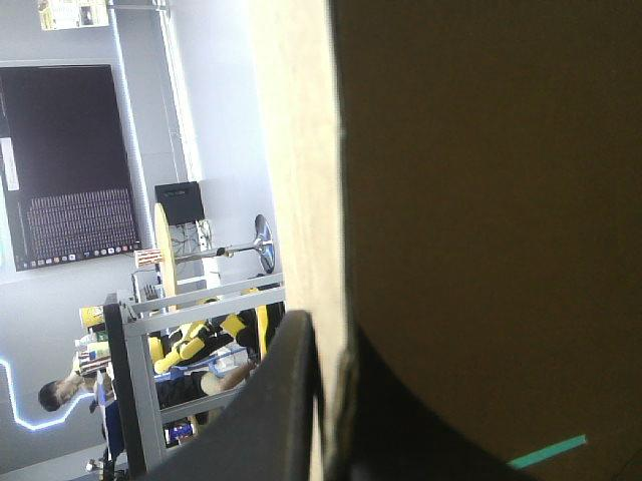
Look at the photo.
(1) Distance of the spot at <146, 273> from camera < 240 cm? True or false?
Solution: false
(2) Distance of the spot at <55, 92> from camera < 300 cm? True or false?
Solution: false
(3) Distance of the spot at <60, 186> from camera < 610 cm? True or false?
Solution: true
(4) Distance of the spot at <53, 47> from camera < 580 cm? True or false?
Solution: true
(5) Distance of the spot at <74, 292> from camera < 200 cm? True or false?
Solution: false
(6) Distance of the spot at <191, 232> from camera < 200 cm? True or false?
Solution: false
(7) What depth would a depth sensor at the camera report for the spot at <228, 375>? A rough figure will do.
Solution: 388 cm
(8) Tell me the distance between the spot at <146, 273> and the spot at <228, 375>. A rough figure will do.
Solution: 140 cm
